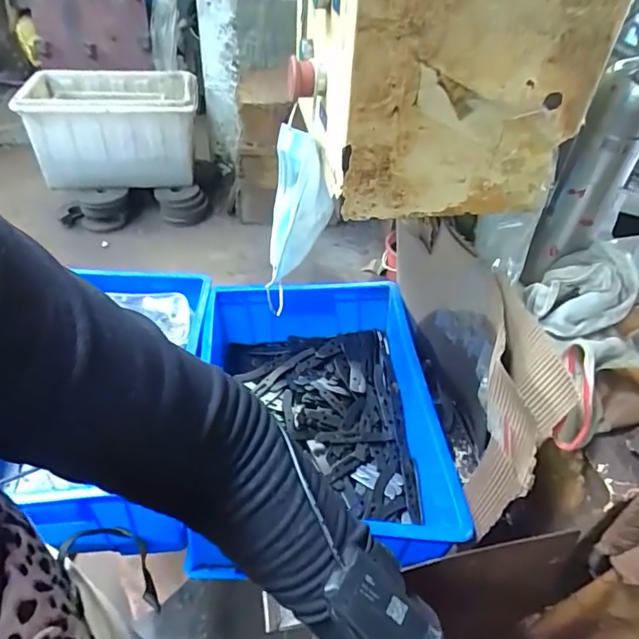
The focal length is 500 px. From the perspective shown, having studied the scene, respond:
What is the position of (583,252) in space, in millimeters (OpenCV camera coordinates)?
(285, -72, 544)

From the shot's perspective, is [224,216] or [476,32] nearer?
[476,32]

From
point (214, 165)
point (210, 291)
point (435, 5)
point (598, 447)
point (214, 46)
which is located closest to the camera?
point (435, 5)

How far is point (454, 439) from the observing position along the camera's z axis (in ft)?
2.235

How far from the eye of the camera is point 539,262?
576 millimetres

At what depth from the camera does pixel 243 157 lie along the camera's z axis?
211.7 cm

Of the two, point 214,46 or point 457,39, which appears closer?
point 457,39

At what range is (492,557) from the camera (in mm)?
397

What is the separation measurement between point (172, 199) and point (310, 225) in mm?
1821

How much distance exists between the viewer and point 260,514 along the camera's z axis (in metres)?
0.296

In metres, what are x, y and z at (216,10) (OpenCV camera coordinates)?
(-0.425, -1.276, 2.075)

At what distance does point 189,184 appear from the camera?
86.59 inches

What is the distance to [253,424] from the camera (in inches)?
11.70

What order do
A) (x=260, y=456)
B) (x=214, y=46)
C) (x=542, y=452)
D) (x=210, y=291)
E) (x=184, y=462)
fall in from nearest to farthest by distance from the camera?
1. (x=184, y=462)
2. (x=260, y=456)
3. (x=542, y=452)
4. (x=210, y=291)
5. (x=214, y=46)

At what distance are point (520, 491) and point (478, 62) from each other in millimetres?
369

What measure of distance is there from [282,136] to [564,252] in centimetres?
33.2

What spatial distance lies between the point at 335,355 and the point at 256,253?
54.42 inches

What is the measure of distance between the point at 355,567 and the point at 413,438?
0.403 metres

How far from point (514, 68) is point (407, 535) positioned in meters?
0.428

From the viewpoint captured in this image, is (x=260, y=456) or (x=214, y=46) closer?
(x=260, y=456)

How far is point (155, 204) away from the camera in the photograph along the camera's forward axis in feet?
7.206

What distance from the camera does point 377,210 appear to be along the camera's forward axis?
44.3cm

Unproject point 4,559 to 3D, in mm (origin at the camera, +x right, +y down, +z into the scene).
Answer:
(-120, 91, 191)
